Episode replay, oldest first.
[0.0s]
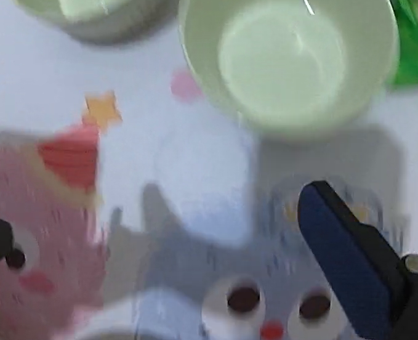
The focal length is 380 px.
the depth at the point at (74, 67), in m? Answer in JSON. {"value_m": 0.256}
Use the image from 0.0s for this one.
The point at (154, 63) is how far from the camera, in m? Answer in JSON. {"value_m": 0.249}
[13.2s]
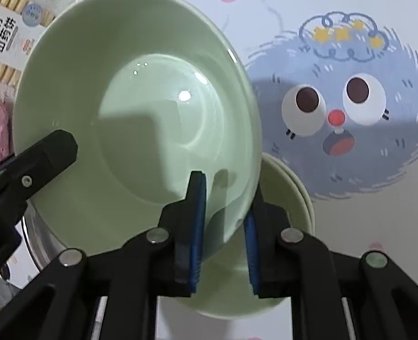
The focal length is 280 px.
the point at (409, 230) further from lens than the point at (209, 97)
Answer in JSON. {"value": true}
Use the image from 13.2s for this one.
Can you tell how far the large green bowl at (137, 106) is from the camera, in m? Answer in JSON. {"value_m": 0.148}
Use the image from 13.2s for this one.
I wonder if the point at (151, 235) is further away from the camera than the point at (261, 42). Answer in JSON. {"value": false}
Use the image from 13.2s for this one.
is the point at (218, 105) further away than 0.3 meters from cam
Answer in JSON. {"value": false}
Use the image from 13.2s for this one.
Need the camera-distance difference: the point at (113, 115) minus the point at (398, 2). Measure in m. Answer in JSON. {"value_m": -0.032}
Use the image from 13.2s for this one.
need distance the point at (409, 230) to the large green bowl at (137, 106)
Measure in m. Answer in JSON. {"value_m": 0.232}
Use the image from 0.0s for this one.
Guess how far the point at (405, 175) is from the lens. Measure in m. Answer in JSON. {"value_m": 0.225}
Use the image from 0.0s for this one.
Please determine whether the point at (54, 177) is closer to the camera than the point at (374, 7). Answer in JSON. {"value": false}
